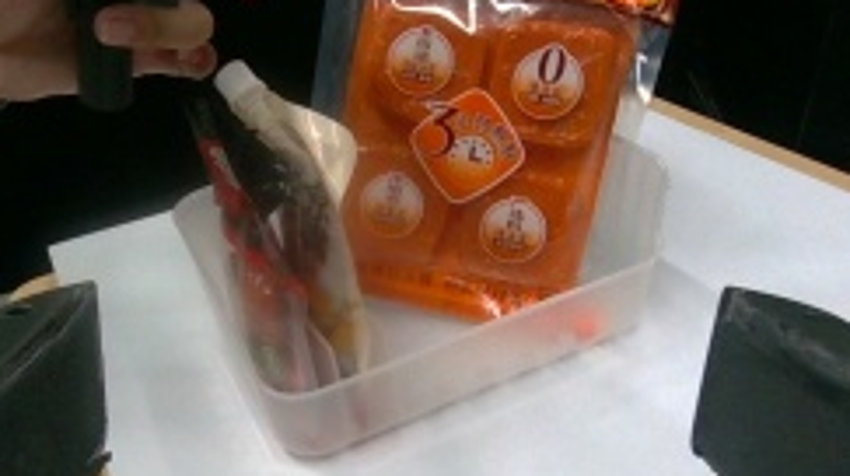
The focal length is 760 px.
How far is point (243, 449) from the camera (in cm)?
38.5
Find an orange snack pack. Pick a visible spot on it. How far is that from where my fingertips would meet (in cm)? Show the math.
Where the fingertips would meet: at (383, 337), depth ~ 11.2 cm
Orange snack pack: at (501, 15), depth ~ 39.6 cm
Forward = object depth - fingertip depth = 39.6 - 11.2 = 28.4 cm
Right of the fingertips ~ 8.4 cm
Down from the fingertips ~ -15.1 cm
Straight-line distance = sqrt(forward**2 + right**2 + down**2) = sqrt(28.4**2 + 8.4**2 + (-15.1)**2) = 33.2 cm
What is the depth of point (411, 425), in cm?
38.3
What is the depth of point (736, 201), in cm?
51.1
